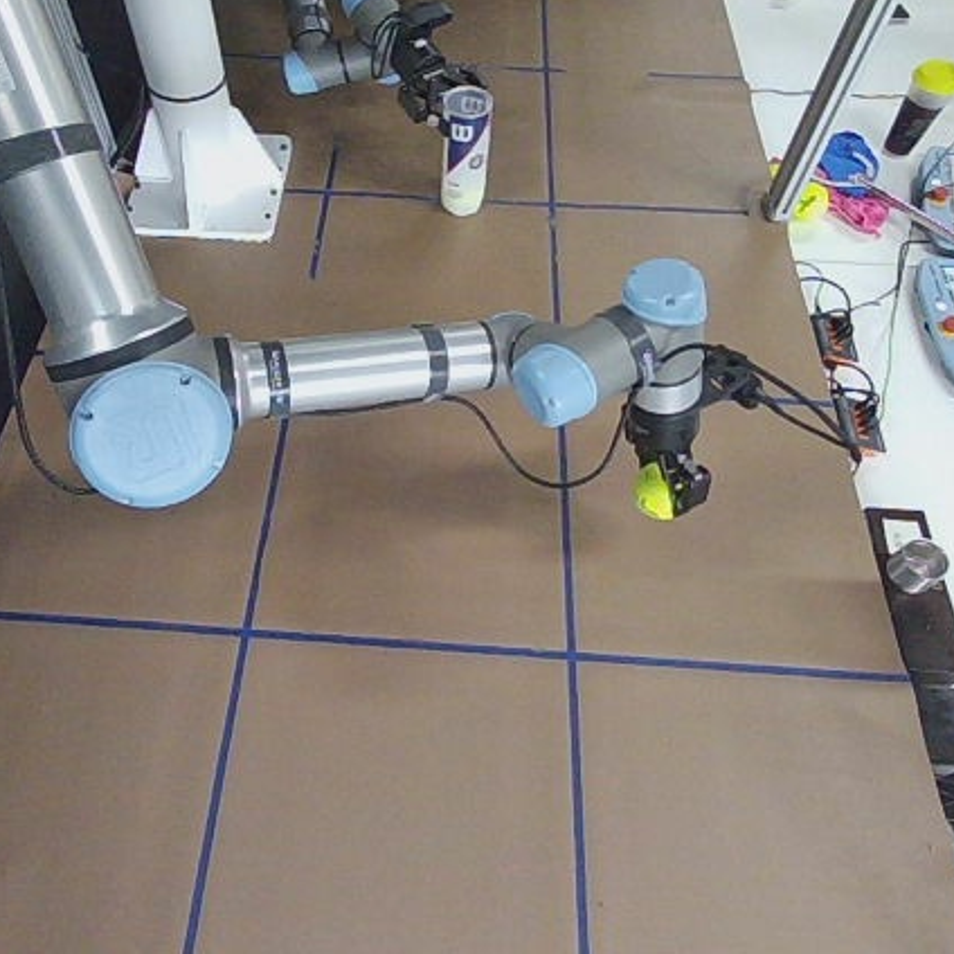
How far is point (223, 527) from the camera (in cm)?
110.2
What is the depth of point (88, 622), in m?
1.032
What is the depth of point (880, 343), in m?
1.418
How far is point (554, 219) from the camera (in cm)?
144.8
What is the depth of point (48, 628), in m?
1.028
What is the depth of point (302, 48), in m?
1.472
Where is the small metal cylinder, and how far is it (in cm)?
(914, 568), 108.0 cm
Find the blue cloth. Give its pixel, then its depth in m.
(849, 156), 1.689 m
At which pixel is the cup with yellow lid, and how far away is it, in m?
(932, 82), 1.562 m
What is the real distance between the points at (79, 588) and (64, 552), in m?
0.059
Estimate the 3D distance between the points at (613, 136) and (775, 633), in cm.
96.6
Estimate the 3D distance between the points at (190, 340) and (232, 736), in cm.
53.8
